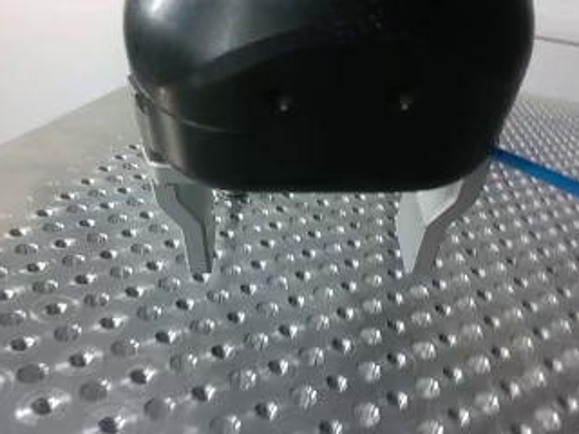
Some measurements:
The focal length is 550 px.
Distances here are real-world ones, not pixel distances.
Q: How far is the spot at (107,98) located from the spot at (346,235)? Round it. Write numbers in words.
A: Nine inches.
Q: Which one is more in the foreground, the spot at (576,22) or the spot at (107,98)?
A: The spot at (107,98).
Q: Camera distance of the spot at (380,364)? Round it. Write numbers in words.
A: Eight inches.
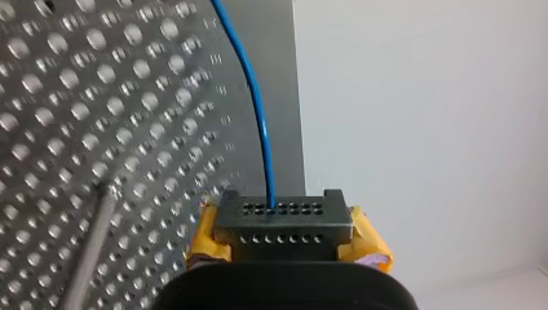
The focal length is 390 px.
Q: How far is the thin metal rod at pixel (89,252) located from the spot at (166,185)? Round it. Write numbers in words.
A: Three inches.
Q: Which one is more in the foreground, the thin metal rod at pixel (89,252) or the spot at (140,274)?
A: The thin metal rod at pixel (89,252).
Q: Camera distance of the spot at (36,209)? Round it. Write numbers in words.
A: Ten inches.
